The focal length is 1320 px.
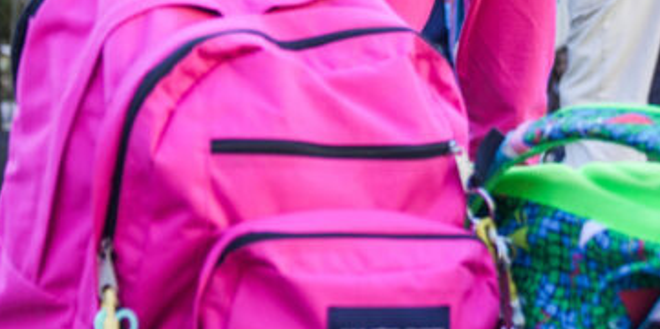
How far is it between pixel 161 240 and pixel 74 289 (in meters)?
0.17

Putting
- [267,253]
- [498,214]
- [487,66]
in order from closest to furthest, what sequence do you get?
1. [267,253]
2. [498,214]
3. [487,66]

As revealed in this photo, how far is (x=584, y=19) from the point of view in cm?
398

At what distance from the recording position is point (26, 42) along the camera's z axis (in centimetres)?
190

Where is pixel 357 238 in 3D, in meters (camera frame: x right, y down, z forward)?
(0.03, 0.09, 1.53)

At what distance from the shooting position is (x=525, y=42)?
270 centimetres

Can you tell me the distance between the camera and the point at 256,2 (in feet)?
5.71

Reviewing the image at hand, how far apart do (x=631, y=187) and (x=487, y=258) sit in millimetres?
208

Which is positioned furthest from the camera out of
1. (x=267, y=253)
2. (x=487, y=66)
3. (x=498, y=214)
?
(x=487, y=66)

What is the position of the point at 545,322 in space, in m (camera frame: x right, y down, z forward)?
(0.26, 0.19, 1.61)

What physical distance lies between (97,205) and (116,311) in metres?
0.12

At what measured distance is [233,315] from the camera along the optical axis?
1.49 metres

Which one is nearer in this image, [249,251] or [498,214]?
[249,251]

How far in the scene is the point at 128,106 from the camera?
1536 mm

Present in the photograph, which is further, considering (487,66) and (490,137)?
(487,66)

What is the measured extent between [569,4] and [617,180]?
8.15 ft

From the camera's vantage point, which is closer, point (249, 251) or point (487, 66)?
point (249, 251)

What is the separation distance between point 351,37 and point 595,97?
7.55 ft

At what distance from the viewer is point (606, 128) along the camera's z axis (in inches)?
63.8

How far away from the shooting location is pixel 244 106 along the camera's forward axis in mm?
1563

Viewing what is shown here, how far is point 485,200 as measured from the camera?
170 cm

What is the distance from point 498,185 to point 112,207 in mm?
515

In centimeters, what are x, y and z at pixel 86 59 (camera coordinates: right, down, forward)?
(-30, -13, 165)
